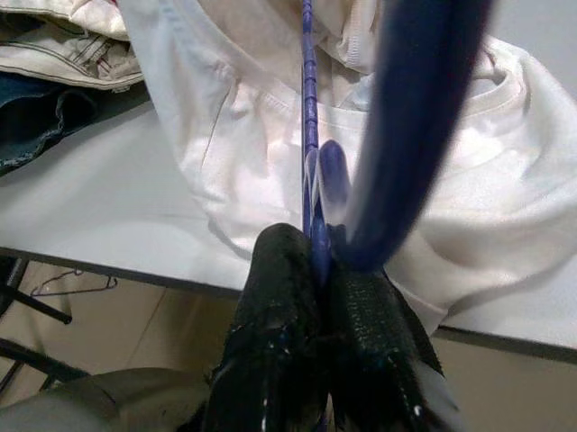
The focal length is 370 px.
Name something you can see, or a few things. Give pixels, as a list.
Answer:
- hanger [310,181]

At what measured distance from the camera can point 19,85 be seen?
1.026 feet

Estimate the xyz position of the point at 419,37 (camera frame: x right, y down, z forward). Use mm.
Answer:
(20, -27, 53)

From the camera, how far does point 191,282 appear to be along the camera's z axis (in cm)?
20.6

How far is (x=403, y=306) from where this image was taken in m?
0.066

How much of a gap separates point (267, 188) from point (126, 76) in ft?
0.699

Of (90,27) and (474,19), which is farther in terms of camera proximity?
(90,27)

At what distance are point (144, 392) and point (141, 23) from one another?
1.379ft

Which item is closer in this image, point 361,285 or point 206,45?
point 361,285

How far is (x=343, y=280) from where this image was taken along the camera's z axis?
0.225 feet

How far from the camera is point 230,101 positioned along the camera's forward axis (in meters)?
0.205

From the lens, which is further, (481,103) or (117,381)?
(117,381)

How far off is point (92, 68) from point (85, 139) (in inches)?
2.98

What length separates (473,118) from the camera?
205mm

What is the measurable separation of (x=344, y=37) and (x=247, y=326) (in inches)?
8.53

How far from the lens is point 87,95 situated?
12.90 inches

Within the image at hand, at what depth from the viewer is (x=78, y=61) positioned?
0.335m

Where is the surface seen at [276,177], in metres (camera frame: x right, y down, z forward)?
(-0.006, -0.024, 0.221)
